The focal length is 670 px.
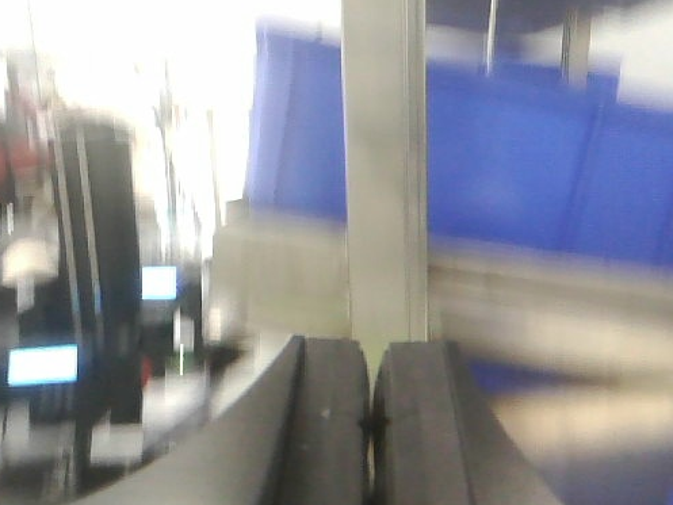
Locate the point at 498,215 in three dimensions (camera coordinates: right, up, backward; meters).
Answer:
(0.155, 0.035, -0.636)

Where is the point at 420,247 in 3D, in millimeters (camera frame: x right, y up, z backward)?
(66, 4, -527)

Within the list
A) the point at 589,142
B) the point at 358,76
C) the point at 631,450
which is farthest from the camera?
the point at 589,142

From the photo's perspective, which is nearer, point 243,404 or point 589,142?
point 243,404

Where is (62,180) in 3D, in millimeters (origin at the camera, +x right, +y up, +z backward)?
(-464, 123, -1153)

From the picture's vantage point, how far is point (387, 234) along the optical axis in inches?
20.65

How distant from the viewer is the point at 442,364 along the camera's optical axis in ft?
0.338

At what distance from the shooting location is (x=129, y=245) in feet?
4.239

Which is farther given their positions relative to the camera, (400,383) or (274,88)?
(274,88)

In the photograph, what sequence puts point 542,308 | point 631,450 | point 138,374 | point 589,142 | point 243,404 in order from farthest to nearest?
point 138,374
point 589,142
point 542,308
point 631,450
point 243,404

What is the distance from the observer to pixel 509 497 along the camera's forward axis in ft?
0.247

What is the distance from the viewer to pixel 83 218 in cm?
122.4

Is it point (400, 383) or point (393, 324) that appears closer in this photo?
point (400, 383)

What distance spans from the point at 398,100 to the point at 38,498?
1344 millimetres

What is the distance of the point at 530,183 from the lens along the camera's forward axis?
629 mm

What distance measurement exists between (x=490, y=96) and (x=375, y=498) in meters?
0.572

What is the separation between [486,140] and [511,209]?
0.071m

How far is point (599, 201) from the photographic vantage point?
0.633 metres

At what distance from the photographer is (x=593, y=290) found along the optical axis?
1.915 ft

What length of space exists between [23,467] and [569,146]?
141.5 centimetres

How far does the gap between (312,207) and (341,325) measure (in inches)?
4.52

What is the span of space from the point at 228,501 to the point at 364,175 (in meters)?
0.456

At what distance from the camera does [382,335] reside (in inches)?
21.28
